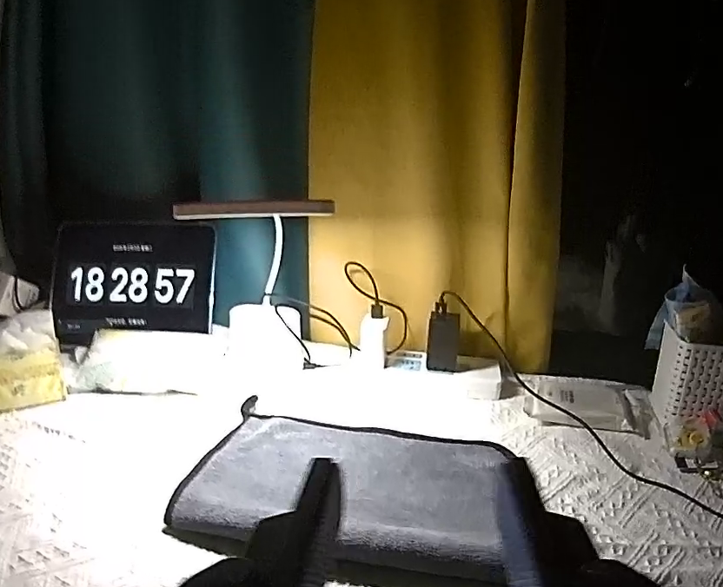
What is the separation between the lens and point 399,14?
0.561 m

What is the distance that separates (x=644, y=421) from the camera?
0.577 metres

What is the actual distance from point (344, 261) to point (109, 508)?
0.430 meters

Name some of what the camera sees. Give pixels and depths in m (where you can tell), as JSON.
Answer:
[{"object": "white basket", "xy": [700, 372], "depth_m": 0.527}, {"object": "cable", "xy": [636, 477]}]

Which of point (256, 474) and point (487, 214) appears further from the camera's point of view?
point (487, 214)

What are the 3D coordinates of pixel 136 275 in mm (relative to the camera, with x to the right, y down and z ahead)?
(-319, -29, 714)

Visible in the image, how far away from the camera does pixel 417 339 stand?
719 millimetres

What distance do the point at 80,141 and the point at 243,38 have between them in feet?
1.039

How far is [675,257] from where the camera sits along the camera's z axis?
616 millimetres

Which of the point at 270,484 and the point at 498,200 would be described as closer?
the point at 270,484

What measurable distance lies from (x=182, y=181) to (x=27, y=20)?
0.383 m

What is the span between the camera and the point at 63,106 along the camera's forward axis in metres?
0.721

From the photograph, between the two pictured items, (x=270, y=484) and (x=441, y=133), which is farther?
(x=441, y=133)

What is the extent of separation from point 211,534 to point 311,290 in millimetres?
407

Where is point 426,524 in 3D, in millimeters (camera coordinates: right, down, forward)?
(50, 187, 406)

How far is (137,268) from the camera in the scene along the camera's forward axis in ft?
2.348

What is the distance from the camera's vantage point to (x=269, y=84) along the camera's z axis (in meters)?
0.663

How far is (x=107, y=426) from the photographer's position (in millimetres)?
535
